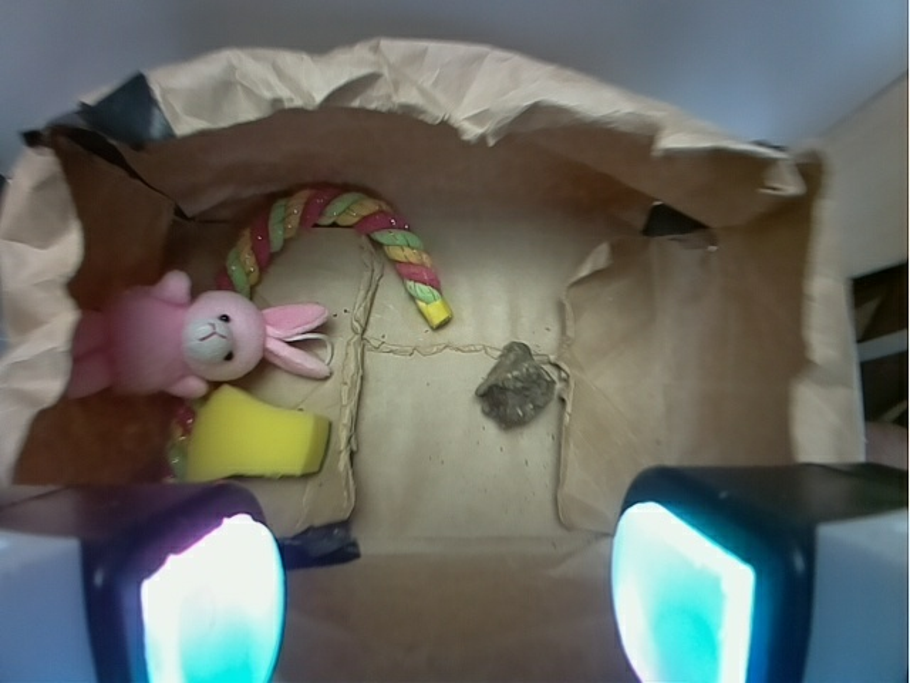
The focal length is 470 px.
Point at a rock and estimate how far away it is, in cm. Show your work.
Location: (516, 390)
Edge pixels: (493, 368), (538, 412)
Size in pixels = √((538 - 493)² + (412 - 368)²) = 63 px
Physical size ≈ 2.9 cm
Distance = focal length × physical size / size in pixels = 470 × 2.9 / 63 = 21.6 cm
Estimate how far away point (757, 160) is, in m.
0.123
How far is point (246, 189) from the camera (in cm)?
21.8
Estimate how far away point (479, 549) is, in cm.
21.9
